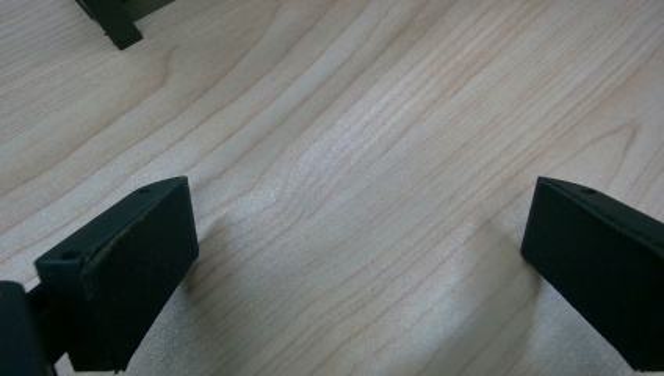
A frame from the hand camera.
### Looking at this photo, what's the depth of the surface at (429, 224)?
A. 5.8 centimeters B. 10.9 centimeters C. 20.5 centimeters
B. 10.9 centimeters

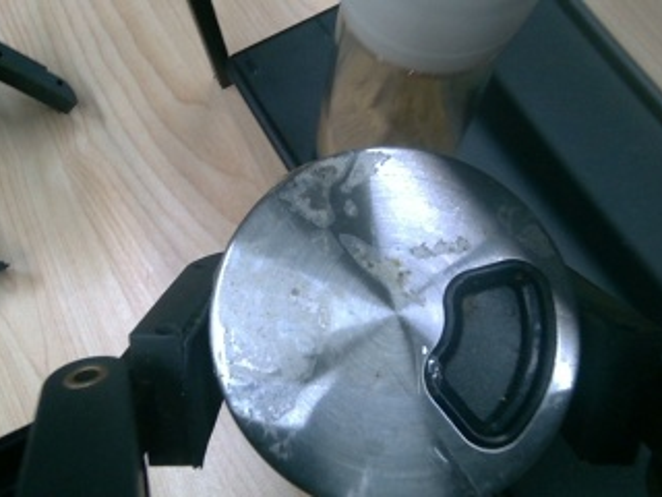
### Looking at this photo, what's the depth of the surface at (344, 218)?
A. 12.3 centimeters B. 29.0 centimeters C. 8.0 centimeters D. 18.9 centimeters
C. 8.0 centimeters

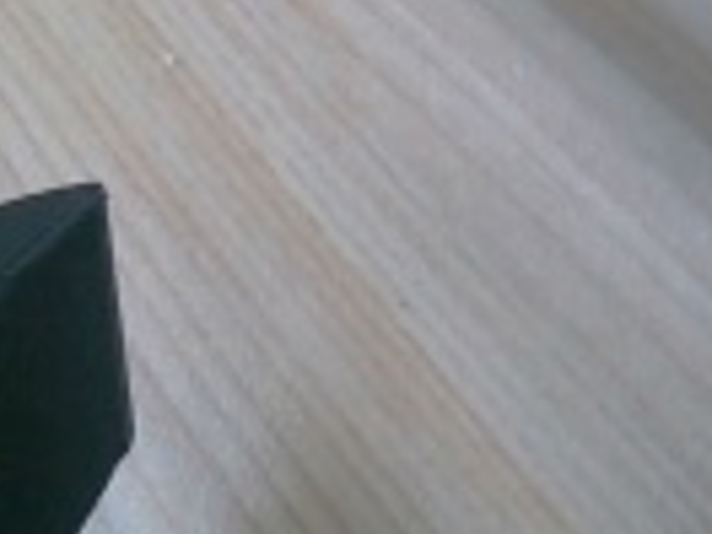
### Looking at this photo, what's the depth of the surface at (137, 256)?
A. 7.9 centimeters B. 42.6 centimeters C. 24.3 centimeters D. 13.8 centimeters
D. 13.8 centimeters

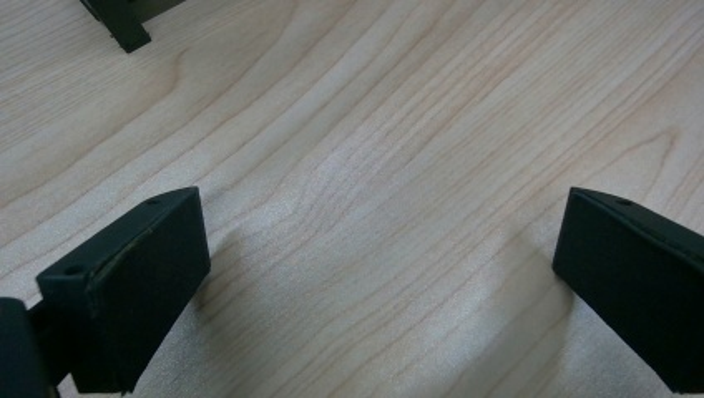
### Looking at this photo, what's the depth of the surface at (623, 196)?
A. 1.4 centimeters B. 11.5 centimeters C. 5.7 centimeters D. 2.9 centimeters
B. 11.5 centimeters

